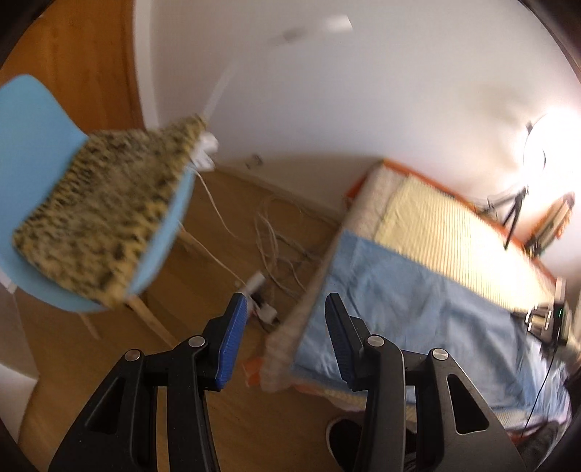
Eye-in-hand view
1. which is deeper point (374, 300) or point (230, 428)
point (230, 428)
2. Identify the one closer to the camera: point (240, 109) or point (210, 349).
point (210, 349)
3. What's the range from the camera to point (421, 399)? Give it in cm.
5.4
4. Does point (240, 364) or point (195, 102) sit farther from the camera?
point (195, 102)
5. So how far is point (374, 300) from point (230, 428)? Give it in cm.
52.8
